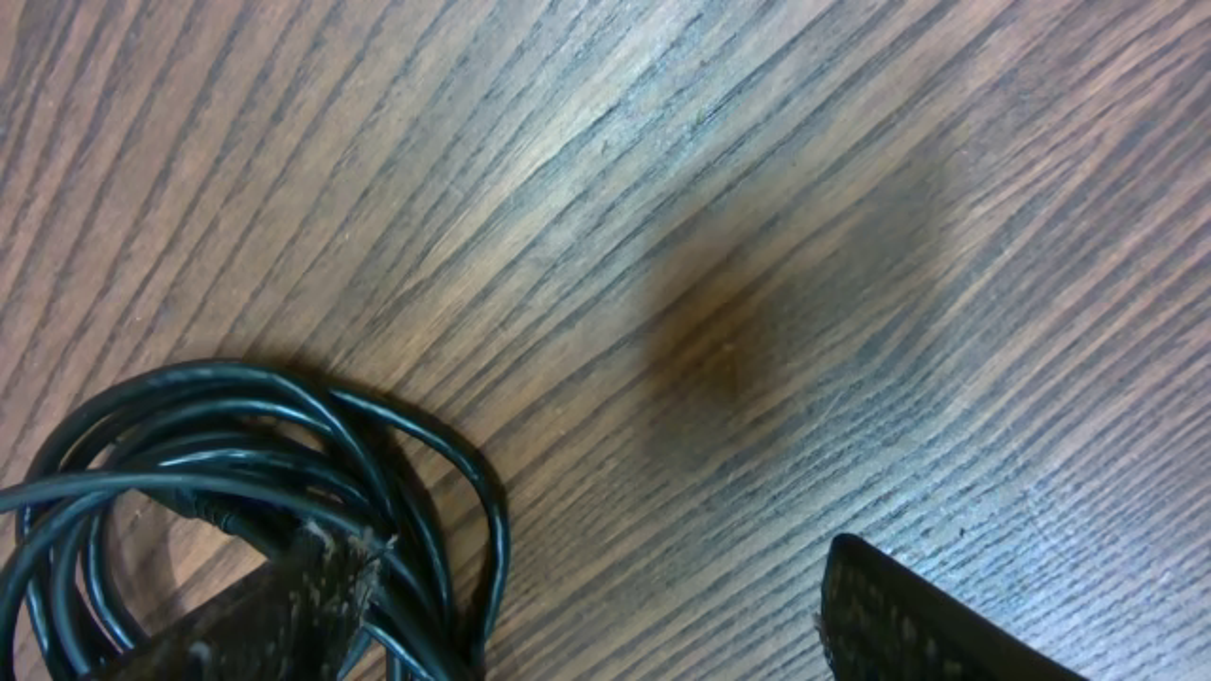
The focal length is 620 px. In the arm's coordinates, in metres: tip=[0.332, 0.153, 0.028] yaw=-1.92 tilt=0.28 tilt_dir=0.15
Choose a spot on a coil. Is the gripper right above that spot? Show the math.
Coil: at (229, 454)
Going straight down, the gripper lands at: (622, 471)
Offset right in the picture ≈ -0.080 m
Offset up in the picture ≈ 0.004 m
Picture right, in the arm's axes = (cos(yaw), sin(yaw)) = (cos(-1.92), sin(-1.92)) = (-0.342, -0.940)
Picture up, in the arm's axes = (-sin(yaw), cos(yaw)) = (0.940, -0.342)
Move = offset right · picture right + offset up · picture up = -0.080 · (-0.342, -0.940) + 0.004 · (0.940, -0.342) = (0.031, 0.074) m
Goal = tip + move = (0.332, 0.153) + (0.031, 0.074) = (0.363, 0.227) m
Length of the move = √(0.031² + 0.074²) = 0.080 m
Lined up (within 0.02 m)? 0.080 ≥ 0.02, so no
